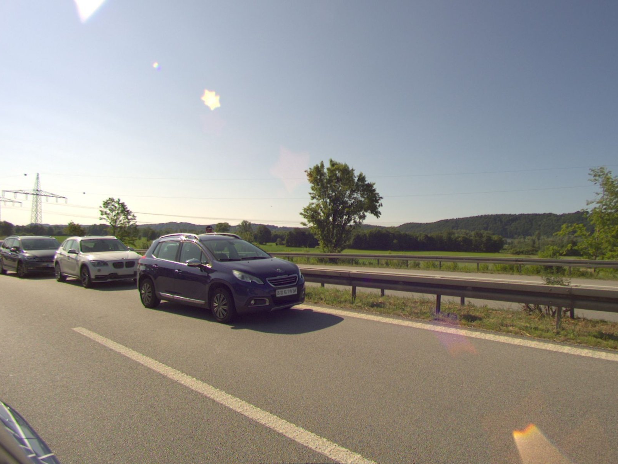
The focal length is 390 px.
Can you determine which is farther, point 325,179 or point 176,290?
point 325,179

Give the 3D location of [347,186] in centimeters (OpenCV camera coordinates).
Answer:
(331, -379, 3280)

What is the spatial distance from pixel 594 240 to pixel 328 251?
55.1 feet

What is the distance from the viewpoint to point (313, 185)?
1295 inches

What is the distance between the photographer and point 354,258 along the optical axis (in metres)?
24.6

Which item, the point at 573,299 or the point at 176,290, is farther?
the point at 176,290

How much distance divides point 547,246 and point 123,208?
6529cm

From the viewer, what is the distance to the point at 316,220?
30839 millimetres

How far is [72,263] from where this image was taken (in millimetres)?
12495

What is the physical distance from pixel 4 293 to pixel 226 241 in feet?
25.7

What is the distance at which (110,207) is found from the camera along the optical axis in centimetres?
6647

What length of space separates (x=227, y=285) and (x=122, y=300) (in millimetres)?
4411

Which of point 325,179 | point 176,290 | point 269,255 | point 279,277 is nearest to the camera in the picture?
point 279,277

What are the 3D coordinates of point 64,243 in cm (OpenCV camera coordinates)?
(-872, 39, 1402)

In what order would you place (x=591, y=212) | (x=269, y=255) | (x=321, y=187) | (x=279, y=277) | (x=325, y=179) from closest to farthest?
(x=279, y=277) < (x=269, y=255) < (x=591, y=212) < (x=321, y=187) < (x=325, y=179)

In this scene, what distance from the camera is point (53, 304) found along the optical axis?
9082 millimetres

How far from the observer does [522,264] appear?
1773 centimetres

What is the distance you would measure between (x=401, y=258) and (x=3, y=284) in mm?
18129

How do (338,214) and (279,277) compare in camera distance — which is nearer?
(279,277)

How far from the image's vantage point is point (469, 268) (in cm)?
2261

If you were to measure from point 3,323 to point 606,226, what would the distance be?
961 inches

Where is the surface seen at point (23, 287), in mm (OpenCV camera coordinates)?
(-9084, 1717, 12566)

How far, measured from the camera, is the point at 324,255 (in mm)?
26158
